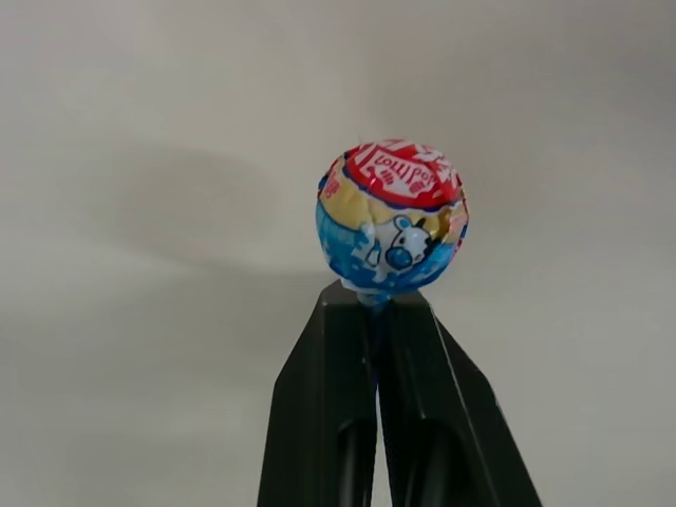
Seen from the camera, of the spot at pixel 463,217 and the spot at pixel 301,81 the further one is the spot at pixel 301,81.
The spot at pixel 323,104 appears at a camera distance of 9.7 centimetres.
In the real scene, the spot at pixel 334,320 and the spot at pixel 463,217 are separated by 2.8 centimetres, point to point.
Comparing the spot at pixel 379,189 and the spot at pixel 300,113, the more distant object is the spot at pixel 300,113.
Looking through the camera, the spot at pixel 334,320 is about 7.4 centimetres away.
Along the camera's viewing axis, the spot at pixel 300,119 is 9.8 centimetres out.
